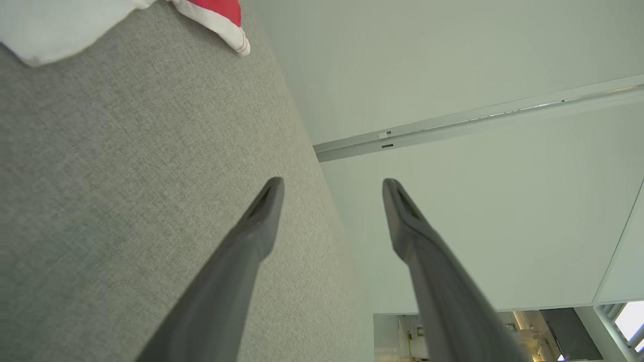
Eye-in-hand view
**Question:** Camera-to-garment near <217, 15> range? Round it. Spell it out.
**Answer:** eighteen centimetres

**Question:** Would the surface at <532, 47> be farther from the viewpoint than the surface at <391, 151>? (yes/no)
**Answer:** no

**Question:** How far is the garment near <217, 15> located from the surface at <108, 344>? Round it. Spell it out.
**Answer:** twenty-two centimetres

**Question:** Is the surface at <108, 344> more remote from the camera than the surface at <363, 157>? (yes/no)
**Answer:** no

